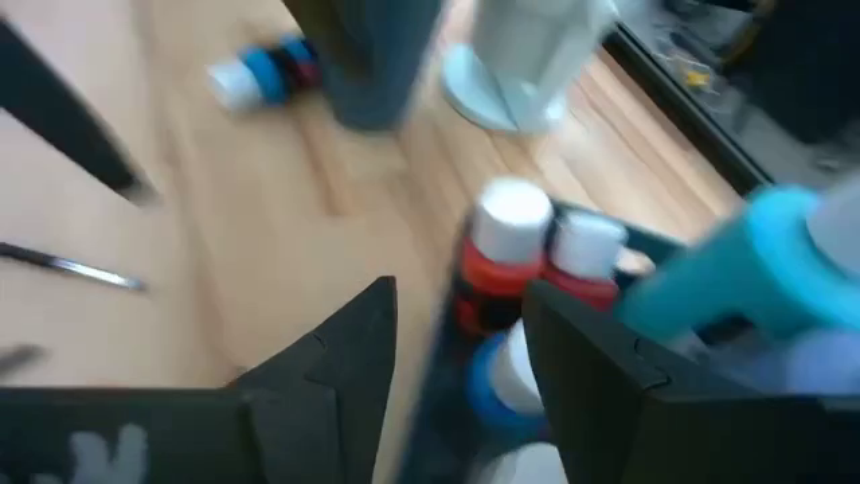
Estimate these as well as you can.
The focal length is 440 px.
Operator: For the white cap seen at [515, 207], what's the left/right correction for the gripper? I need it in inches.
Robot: 0.9 in right
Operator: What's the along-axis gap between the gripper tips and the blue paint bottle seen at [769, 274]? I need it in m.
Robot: 0.015 m
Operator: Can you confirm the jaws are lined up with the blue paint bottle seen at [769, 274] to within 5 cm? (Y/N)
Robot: N
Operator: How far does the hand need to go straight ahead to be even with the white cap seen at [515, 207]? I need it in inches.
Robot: 2.3 in
